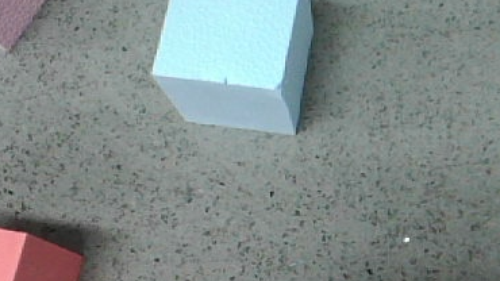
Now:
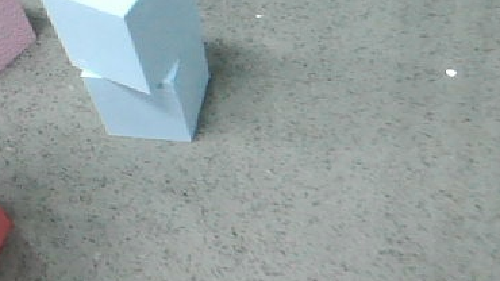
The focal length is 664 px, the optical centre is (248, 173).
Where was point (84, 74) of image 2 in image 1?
[156, 76]
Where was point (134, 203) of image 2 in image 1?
[232, 226]
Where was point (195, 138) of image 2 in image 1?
[300, 128]
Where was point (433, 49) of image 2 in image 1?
out of view
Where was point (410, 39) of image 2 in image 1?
out of view
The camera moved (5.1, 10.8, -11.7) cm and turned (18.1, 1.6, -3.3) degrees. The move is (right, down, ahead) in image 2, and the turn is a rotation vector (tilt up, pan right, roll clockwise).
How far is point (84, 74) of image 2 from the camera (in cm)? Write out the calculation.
In image 1: (156, 76)
Lens distortion: small
With the camera's turn undone = (156, 76) rotated by (-18.1, -1.6, 3.3) degrees = (136, 282)
Disparity in y = 282 - 74 = 208 px
Pixels from centre = 282 - 173 = 109 px
Depth = (focal length * move down - pixels from centre * move ahead) / disparity = (664 * 10.8 - 109 * (-11.7)) / 208 = (7171.2 - (-1275.3)) / 208 = 8446.5 / 208 = 40.6 cm
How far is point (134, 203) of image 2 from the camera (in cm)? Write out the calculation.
In image 1: (232, 226)
Lens distortion: small
With the camera's turn undone = (232, 226) rotated by (-18.1, -1.6, 3.3) degrees = (202, 449)
Disparity in y = 449 - 203 = 246 px
Pixels from centre = 449 - 173 = 276 px
Depth = (focal length * move down - pixels from centre * move ahead) / disparity = (664 * 10.8 - 276 * (-11.7)) / 246 = (7171.2 - (-3229.2)) / 246 = 10400.4 / 246 = 42.3 cm
